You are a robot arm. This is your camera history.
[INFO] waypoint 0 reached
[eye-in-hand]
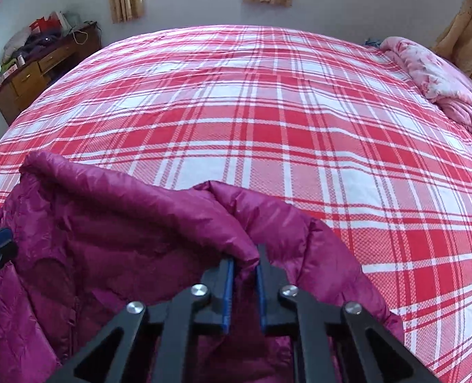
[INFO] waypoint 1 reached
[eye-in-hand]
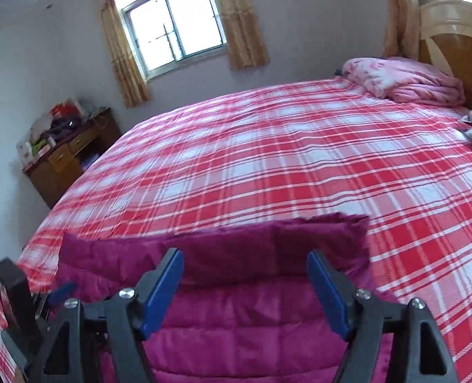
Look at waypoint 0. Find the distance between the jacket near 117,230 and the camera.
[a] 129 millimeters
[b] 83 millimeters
[a] 129 millimeters
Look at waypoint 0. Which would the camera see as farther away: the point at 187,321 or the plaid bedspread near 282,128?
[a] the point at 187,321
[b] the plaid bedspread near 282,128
[b] the plaid bedspread near 282,128
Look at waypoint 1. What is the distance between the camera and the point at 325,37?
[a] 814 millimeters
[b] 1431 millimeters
[b] 1431 millimeters
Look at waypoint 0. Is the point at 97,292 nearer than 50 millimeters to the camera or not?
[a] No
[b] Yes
[a] No
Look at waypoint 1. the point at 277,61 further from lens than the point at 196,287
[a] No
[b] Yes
[b] Yes
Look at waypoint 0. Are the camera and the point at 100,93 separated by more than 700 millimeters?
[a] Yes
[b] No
[b] No
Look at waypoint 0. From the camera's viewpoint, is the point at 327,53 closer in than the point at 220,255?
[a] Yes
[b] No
[b] No
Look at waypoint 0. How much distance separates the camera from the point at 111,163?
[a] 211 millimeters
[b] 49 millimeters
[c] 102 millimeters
[a] 211 millimeters
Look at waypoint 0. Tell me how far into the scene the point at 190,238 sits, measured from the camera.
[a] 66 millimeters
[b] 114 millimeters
[b] 114 millimeters
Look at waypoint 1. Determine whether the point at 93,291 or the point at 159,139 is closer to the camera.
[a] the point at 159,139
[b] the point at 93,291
[b] the point at 93,291
